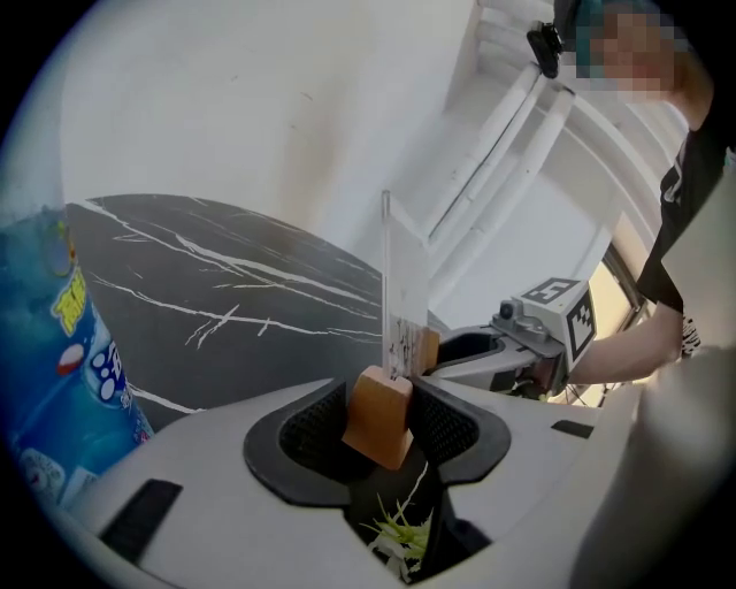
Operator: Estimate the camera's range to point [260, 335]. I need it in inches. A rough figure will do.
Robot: 5 in
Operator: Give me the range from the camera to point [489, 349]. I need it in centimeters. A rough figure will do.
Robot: 17 cm
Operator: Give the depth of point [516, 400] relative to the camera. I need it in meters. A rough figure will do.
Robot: 0.05 m
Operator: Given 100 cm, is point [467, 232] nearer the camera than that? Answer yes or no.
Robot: yes
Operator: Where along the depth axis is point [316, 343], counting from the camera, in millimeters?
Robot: 151 mm
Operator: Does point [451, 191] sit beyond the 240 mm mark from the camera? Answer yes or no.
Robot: yes
